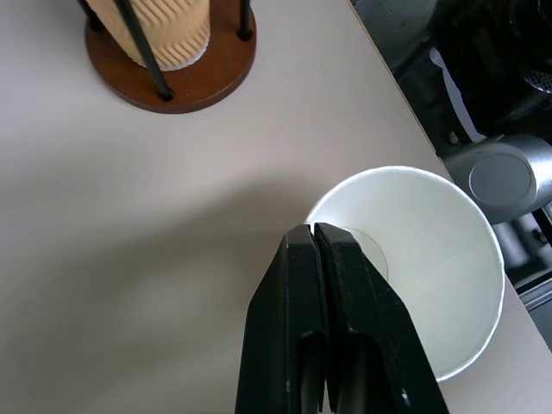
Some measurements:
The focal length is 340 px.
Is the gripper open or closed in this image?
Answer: The gripper's fingers appear to be closed or very nearly closed.
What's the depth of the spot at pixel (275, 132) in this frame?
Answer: 8.4 in
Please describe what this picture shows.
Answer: A dark gripper reaches over a light countertop toward a white, round, open container, with a round brown wooden base holding a tan ridged object at the top and part of a black appliance with a silver knob on the right.
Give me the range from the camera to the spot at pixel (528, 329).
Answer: 8.0 in
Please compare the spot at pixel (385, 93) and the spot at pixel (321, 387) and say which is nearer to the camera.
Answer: the spot at pixel (321, 387)
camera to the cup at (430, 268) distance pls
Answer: 6.0 in
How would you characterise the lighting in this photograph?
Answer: Soft indoor lighting with diffuse shadows.
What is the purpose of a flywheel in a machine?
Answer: A flywheel stores rotational energy and helps to keep the machine's speed steady.
